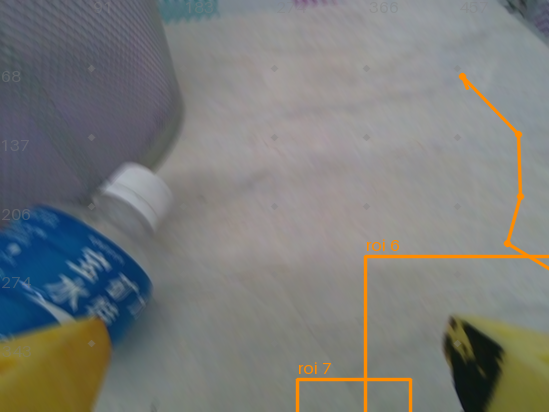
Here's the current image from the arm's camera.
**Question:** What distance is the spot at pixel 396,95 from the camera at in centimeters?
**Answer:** 25.4 cm.

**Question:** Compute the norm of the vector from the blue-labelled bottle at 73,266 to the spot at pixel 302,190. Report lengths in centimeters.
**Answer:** 12.8 cm.

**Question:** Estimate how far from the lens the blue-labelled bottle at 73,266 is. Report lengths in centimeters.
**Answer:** 11.9 cm.

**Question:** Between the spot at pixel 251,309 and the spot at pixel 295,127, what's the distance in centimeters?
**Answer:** 13.5 cm.

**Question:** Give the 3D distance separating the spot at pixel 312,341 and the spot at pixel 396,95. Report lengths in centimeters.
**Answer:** 19.4 cm.

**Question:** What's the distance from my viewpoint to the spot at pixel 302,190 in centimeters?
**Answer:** 20.5 cm.

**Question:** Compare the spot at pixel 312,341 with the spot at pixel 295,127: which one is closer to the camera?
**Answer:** The spot at pixel 312,341.

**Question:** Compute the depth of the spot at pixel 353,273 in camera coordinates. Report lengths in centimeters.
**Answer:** 16.9 cm.

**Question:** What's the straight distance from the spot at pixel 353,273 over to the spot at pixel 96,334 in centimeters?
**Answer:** 11.9 cm.

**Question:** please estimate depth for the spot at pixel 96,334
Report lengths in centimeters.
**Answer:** 8.9 cm.

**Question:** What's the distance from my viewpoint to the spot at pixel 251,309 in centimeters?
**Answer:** 16.3 cm.

